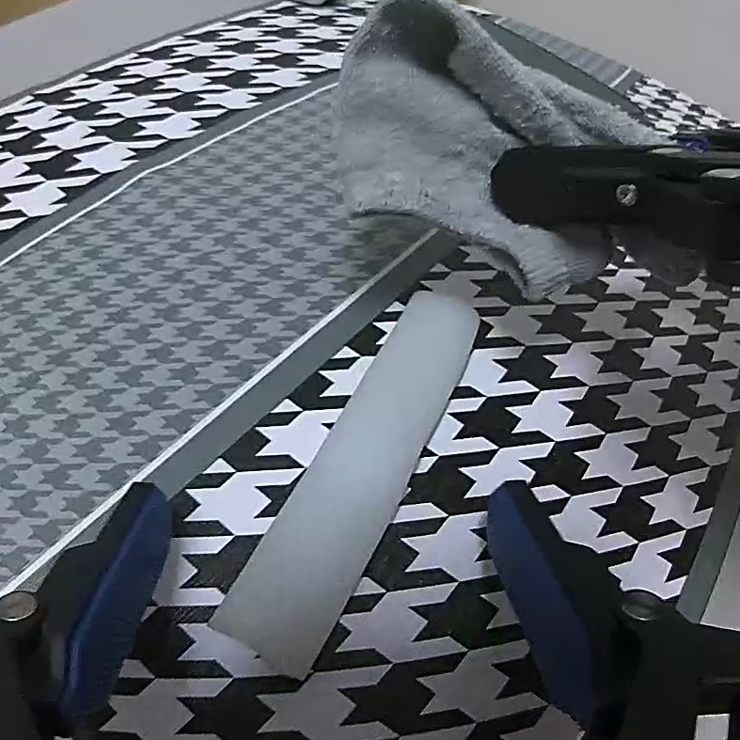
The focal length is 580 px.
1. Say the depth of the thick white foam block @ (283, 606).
Around 4.2 in.
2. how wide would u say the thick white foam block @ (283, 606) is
I'd say 0.9 in.
